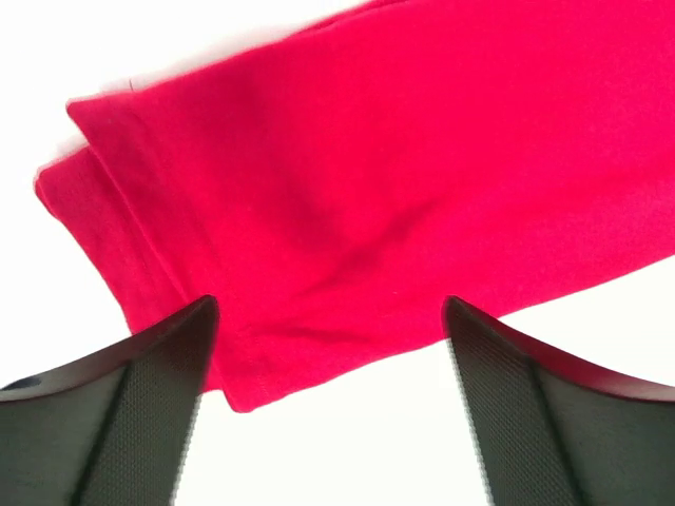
**What's the left-right separation from the fingertips to the red cloth at pixel (387, 160)?
a) 2.4 cm left b) 2.4 cm right**
b)

**fingertips to the red cloth at pixel (387, 160), forward component along the gripper's axis only?
a) 3.2 cm b) 6.0 cm**
b)

